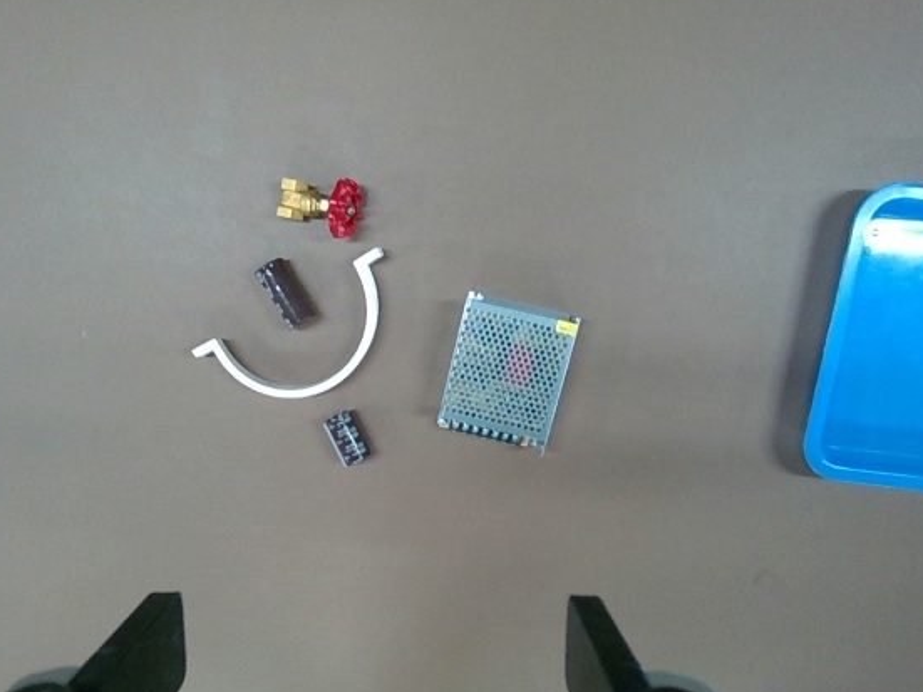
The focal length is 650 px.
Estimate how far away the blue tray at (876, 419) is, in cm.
57.6
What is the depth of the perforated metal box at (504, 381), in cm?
58.8
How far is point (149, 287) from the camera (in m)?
0.614
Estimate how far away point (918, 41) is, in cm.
55.1
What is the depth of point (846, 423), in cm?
60.6
